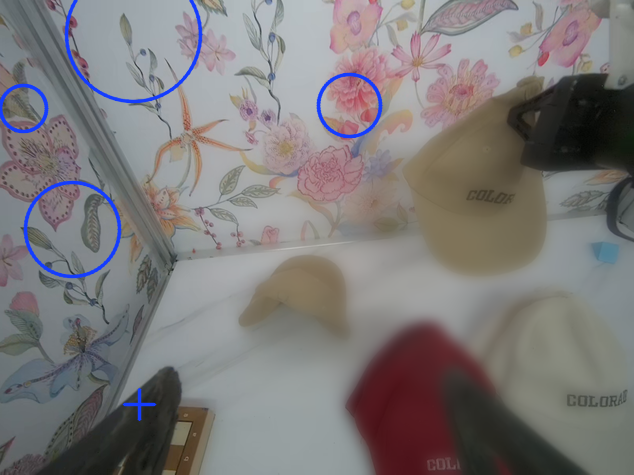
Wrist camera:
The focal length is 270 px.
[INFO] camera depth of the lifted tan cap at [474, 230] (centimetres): 34
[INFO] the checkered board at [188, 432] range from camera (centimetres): 38
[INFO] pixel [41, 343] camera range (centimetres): 39
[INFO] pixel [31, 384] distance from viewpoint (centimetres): 38
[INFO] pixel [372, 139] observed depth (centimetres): 58
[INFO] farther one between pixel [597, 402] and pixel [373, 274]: pixel [373, 274]
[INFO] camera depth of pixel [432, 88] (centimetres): 53
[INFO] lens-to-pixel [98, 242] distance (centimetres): 50
